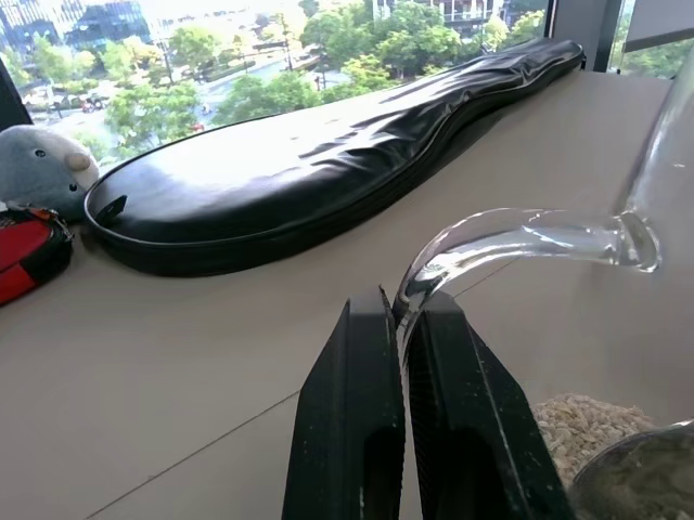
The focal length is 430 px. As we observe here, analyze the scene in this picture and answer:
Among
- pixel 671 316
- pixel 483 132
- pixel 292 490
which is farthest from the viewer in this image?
pixel 483 132

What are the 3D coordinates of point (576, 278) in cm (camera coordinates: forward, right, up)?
(15.6, 8.0, -0.6)

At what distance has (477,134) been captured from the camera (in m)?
0.340

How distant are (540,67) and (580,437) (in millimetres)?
374

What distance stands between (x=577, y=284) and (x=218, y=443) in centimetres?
13.4

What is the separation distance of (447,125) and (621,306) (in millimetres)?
191

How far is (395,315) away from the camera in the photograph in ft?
0.278

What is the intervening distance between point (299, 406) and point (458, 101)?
300 millimetres

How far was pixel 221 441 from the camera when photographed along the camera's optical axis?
135 millimetres

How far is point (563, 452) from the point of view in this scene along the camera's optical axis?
0.128 meters

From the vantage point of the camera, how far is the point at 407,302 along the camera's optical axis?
8.5 centimetres

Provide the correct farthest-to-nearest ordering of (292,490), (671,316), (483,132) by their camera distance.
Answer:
1. (483,132)
2. (671,316)
3. (292,490)

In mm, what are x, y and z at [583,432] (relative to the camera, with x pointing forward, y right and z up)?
(132, 70, -52)

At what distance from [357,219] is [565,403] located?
5.43 inches

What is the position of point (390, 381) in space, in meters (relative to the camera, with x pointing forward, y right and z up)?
(0.064, 0.006, -0.018)

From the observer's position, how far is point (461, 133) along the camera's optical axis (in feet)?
1.106

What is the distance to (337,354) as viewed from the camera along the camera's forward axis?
0.070 meters

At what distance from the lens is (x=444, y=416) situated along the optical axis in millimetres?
61

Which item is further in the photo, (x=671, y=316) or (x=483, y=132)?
(x=483, y=132)

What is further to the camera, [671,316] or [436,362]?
[671,316]

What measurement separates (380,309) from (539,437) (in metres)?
0.032

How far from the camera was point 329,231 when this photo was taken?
0.753 ft
